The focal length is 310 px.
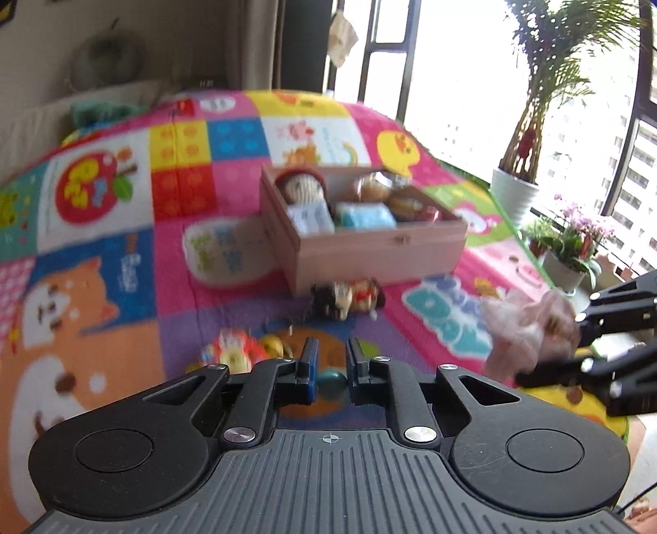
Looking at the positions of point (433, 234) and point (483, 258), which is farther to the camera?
point (483, 258)

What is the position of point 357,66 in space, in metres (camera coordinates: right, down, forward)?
(0.314, -2.269, 2.847)

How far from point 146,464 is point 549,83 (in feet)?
6.315

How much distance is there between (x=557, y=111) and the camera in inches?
47.59

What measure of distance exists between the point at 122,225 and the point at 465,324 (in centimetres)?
44.8

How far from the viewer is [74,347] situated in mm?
195

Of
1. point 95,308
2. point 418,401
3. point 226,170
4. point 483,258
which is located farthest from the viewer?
point 226,170

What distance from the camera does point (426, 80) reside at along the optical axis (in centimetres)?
223.0

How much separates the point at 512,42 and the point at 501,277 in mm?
1770

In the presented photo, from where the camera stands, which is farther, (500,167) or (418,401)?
(500,167)

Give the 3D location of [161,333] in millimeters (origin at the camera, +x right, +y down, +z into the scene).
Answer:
(-142, 53, 231)

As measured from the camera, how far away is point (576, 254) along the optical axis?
3.941 ft

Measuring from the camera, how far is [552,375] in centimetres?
13.6

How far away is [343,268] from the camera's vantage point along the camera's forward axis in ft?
0.936

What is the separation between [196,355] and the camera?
21.9cm

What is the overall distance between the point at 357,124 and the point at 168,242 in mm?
445

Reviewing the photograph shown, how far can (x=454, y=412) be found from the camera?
74 mm

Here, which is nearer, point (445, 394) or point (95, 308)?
point (445, 394)

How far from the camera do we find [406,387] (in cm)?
8.3

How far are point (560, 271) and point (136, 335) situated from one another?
171.1 centimetres

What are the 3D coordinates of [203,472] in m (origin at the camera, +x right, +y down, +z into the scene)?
(-0.024, 0.038, 0.046)

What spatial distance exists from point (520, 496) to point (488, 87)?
2.558m

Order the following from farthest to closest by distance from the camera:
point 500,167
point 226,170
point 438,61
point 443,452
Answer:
1. point 438,61
2. point 500,167
3. point 226,170
4. point 443,452
